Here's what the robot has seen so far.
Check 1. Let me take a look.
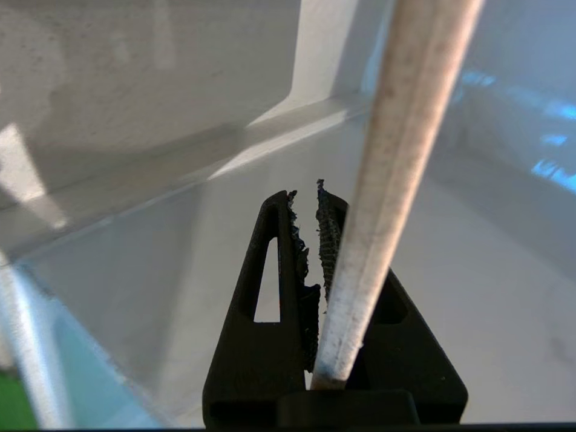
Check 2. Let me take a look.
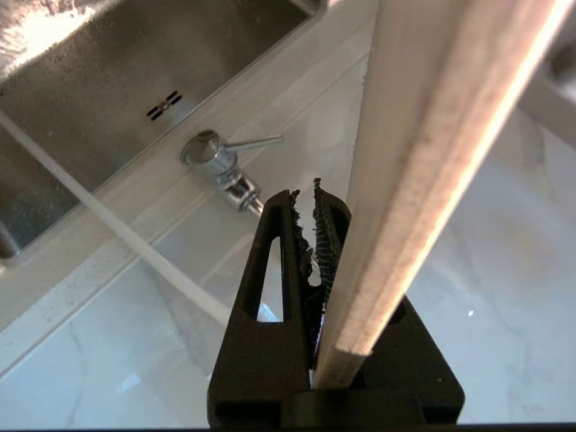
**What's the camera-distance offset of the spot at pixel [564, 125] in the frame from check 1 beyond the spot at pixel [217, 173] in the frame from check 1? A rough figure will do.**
15 cm.

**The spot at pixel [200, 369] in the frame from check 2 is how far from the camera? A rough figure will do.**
50 cm.

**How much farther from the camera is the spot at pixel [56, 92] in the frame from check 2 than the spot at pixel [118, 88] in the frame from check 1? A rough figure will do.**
17 cm.

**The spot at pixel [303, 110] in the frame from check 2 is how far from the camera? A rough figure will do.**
62 cm.

